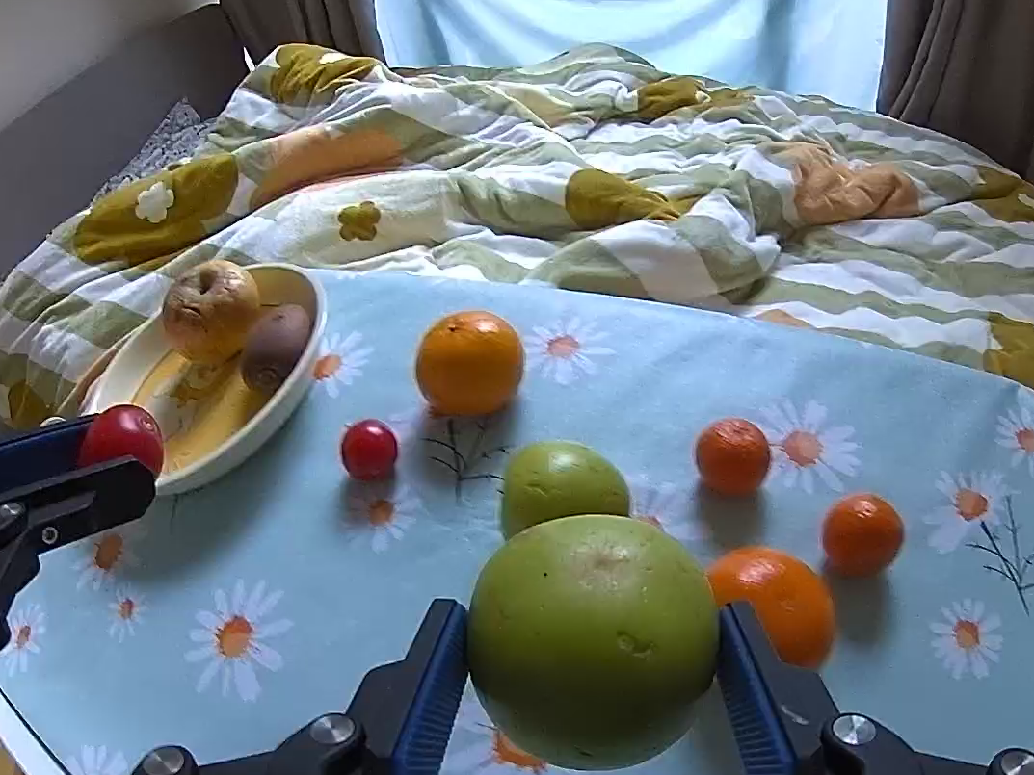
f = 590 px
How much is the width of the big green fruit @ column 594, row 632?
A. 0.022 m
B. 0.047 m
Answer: B
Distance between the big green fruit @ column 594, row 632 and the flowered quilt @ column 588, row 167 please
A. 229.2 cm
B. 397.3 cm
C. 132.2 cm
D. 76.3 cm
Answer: D
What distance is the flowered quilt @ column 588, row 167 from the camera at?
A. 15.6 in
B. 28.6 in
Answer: B
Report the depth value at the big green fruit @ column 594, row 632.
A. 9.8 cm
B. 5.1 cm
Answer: A
